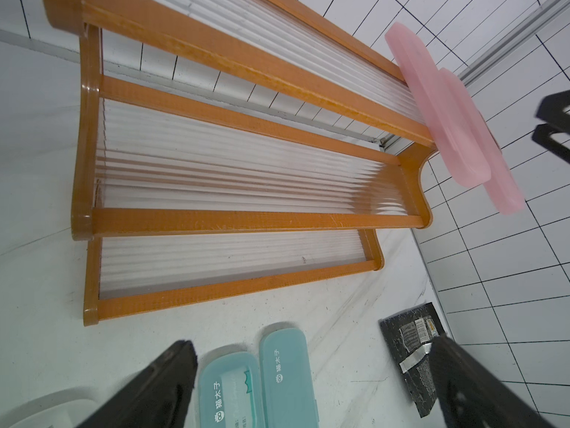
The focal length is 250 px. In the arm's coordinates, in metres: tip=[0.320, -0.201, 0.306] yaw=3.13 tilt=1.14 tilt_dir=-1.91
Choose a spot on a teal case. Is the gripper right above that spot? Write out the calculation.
Teal case: at (282, 403)
Spot straight below the gripper: (161, 365)
Offset right in the image ~ 0.163 m
Offset up in the image ~ -0.039 m
Image right, in the arm's axes = (cos(yaw), sin(yaw)) = (cos(3.13), sin(3.13)) = (-1.000, 0.012)
Image up, in the arm's axes = (-sin(yaw), cos(yaw)) = (-0.012, -1.000)
Move = offset right * image right + offset up * image up = 0.163 * (-1.000, 0.012) + (-0.039) * (-0.012, -1.000) = (-0.163, 0.041) m
Target = tip + move = (0.320, -0.201) + (-0.163, 0.041) = (0.157, -0.160) m
Distance to move = sqrt((-0.163)**2 + 0.041**2) = 0.168 m
Lined up (within 0.02 m)? 0.168 >= 0.02, so no
